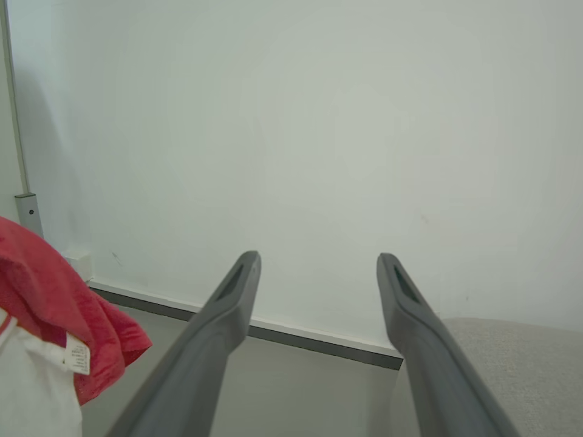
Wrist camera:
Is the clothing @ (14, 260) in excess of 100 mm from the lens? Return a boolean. true
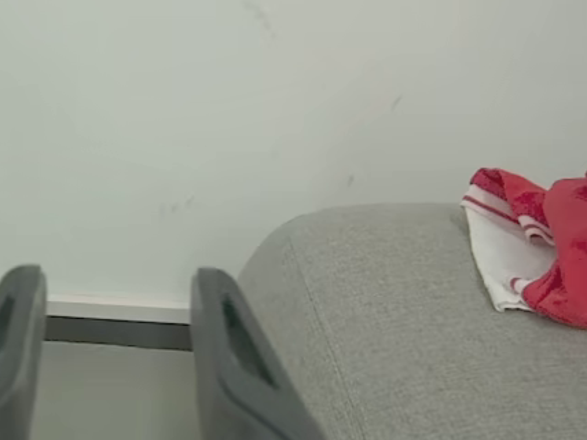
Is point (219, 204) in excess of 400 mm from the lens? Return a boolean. true
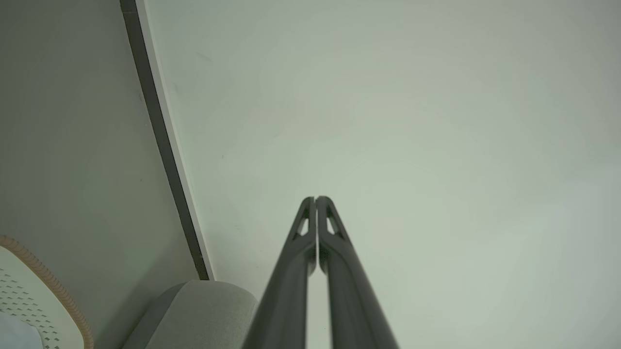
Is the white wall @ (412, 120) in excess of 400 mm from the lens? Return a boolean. true
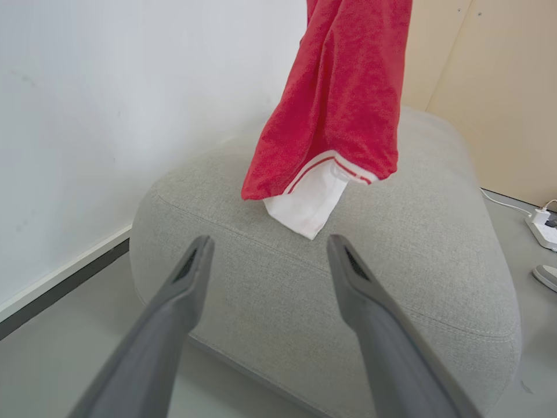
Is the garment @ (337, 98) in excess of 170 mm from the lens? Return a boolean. true
